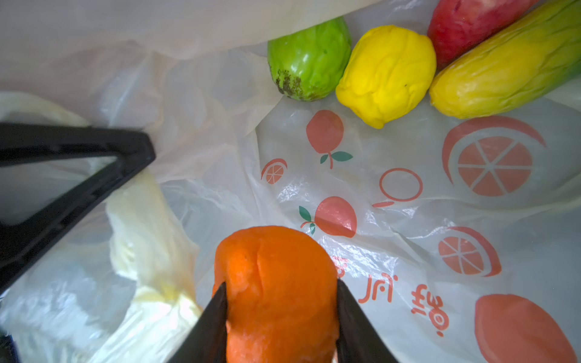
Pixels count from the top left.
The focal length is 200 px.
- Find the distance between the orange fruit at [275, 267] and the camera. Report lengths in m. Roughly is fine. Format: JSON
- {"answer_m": 0.08}
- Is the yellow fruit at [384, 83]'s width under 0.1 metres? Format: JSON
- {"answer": true}
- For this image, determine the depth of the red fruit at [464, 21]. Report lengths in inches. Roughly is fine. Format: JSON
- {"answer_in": 5}
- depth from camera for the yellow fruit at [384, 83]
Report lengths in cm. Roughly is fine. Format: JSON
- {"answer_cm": 15}
